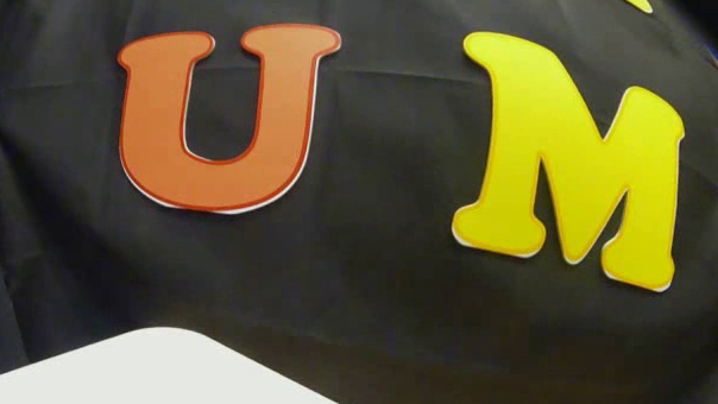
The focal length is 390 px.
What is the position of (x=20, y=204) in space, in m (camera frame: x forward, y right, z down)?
(0.434, -0.523, -0.035)

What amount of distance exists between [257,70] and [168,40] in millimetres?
144

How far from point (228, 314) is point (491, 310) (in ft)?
1.041

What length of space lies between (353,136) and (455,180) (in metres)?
0.119

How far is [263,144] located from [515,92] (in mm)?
296

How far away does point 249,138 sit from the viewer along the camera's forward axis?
418 millimetres

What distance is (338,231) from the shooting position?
0.413 metres

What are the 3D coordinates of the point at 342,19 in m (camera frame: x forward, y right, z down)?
(0.419, 0.002, -0.255)

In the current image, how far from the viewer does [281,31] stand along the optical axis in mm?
421

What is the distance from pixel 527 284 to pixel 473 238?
8.9cm

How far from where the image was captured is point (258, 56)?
0.420 meters

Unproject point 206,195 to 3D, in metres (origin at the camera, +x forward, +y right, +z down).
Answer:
(0.418, -0.174, -0.013)

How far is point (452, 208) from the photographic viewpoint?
40.5 cm

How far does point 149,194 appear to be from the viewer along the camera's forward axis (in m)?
0.423

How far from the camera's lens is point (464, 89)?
0.405 meters

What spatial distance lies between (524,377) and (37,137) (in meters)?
0.798

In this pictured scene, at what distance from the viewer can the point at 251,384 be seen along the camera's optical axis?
18.9cm

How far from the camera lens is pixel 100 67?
0.431 m
